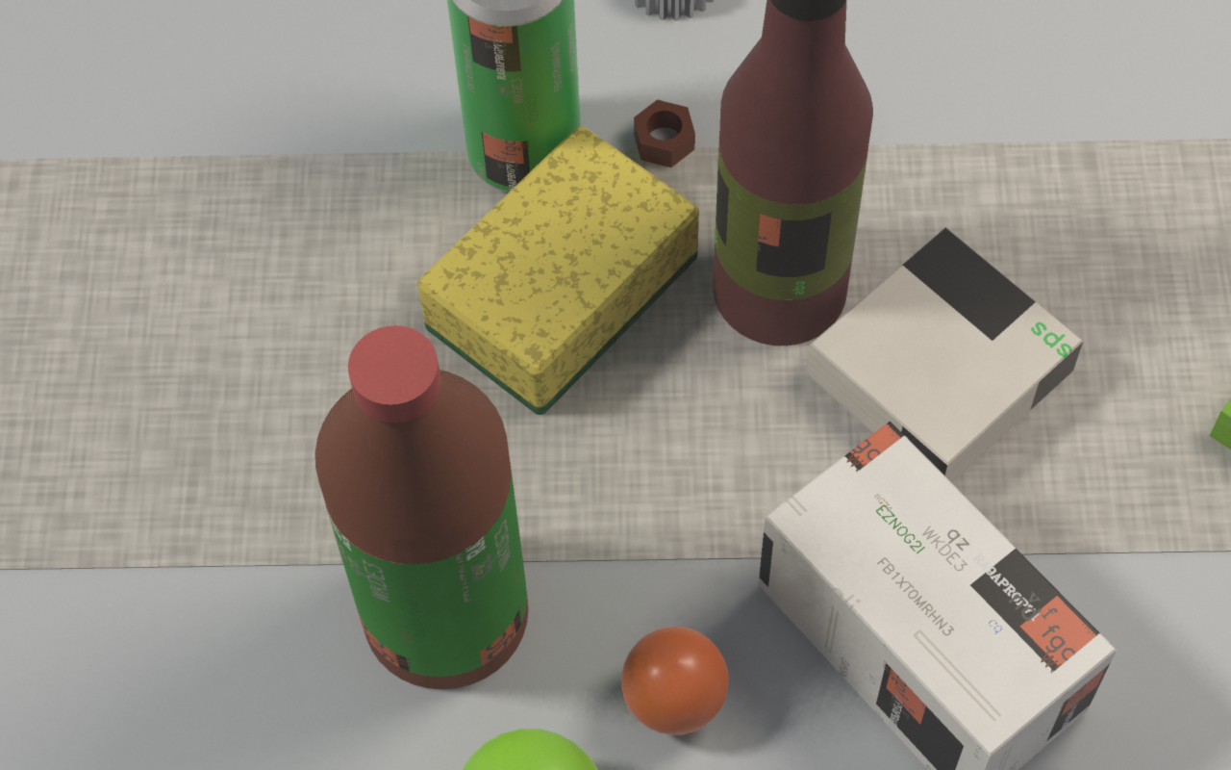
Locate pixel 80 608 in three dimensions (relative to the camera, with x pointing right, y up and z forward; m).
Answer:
(-0.223, -0.093, 0.950)

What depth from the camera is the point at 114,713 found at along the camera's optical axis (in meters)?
0.928

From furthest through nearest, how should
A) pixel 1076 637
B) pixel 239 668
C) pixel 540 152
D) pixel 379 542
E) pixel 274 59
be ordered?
1. pixel 274 59
2. pixel 540 152
3. pixel 239 668
4. pixel 1076 637
5. pixel 379 542

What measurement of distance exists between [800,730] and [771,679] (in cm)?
2.4

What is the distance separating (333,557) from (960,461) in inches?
10.49

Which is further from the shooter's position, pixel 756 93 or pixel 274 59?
pixel 274 59

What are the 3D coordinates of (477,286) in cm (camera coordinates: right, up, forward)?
(-5.9, 4.2, 97.2)

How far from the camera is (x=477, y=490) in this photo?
0.799m

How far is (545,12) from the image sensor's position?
0.928m

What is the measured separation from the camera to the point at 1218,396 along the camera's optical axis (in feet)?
3.238

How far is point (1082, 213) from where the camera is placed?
3.386 ft

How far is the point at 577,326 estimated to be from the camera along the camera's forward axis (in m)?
0.962

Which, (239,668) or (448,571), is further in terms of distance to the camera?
(239,668)

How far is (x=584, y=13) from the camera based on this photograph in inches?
42.94

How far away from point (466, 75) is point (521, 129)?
0.037 meters

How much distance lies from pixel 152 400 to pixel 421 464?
25.4cm

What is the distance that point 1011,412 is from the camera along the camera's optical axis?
37.85 inches
